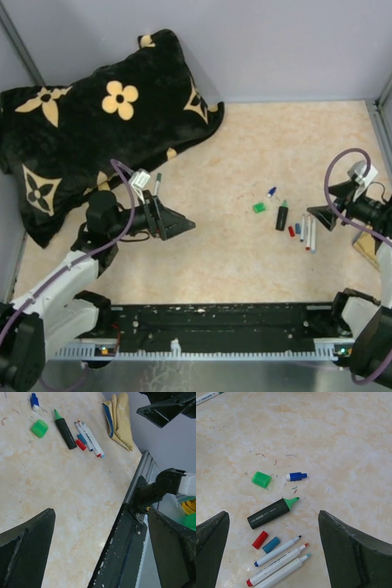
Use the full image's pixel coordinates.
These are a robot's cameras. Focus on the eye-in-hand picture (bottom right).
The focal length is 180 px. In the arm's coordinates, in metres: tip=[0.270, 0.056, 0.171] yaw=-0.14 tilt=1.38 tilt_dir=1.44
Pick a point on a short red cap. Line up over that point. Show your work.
Short red cap: at (260, 540)
Where the gripper would land: (278, 551)
Gap right in the image ≈ -0.031 m
Gap up in the image ≈ 0.018 m
Image right, in the arm's axes = (cos(yaw), sin(yaw)) = (cos(-0.14), sin(-0.14)) = (0.990, -0.140)
Image up, in the arm's axes = (-sin(yaw), cos(yaw)) = (0.140, 0.990)
Move = gap right × image right + gap up × image up = -0.031 × (0.990, -0.140) + 0.018 × (0.140, 0.990) = (-0.028, 0.022) m
Goal = tip + move = (0.270, 0.056) + (-0.028, 0.022) = (0.242, 0.078) m
Distance to move = √((-0.028)² + 0.022²) = 0.036 m
Lined up before the move (within 0.02 m)? 0.036 ≥ 0.02, so no
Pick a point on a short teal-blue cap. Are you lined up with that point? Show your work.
Short teal-blue cap: at (271, 544)
Where the gripper would land: (278, 551)
Gap right in the image ≈ -0.013 m
Gap up in the image ≈ 0.010 m
Image right, in the arm's axes = (cos(yaw), sin(yaw)) = (cos(-0.14), sin(-0.14)) = (0.990, -0.140)
Image up, in the arm's axes = (-sin(yaw), cos(yaw)) = (0.140, 0.990)
Move = gap right × image right + gap up × image up = -0.013 × (0.990, -0.140) + 0.010 × (0.140, 0.990) = (-0.011, 0.012) m
Goal = tip + move = (0.270, 0.056) + (-0.011, 0.012) = (0.259, 0.068) m
Distance to move = √((-0.011)² + 0.012²) = 0.016 m
Lined up (within 0.02 m)? 0.016 < 0.02, so yes
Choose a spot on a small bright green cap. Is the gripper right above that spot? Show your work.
Small bright green cap: at (261, 479)
Where the gripper would land: (278, 551)
Gap right in the image ≈ -0.032 m
Gap up in the image ≈ 0.131 m
Image right, in the arm's axes = (cos(yaw), sin(yaw)) = (cos(-0.14), sin(-0.14)) = (0.990, -0.140)
Image up, in the arm's axes = (-sin(yaw), cos(yaw)) = (0.140, 0.990)
Move = gap right × image right + gap up × image up = -0.032 × (0.990, -0.140) + 0.131 × (0.140, 0.990) = (-0.013, 0.134) m
Goal = tip + move = (0.270, 0.056) + (-0.013, 0.134) = (0.257, 0.190) m
Distance to move = √((-0.013)² + 0.134²) = 0.135 m
Lined up (within 0.02 m)? 0.135 ≥ 0.02, so no
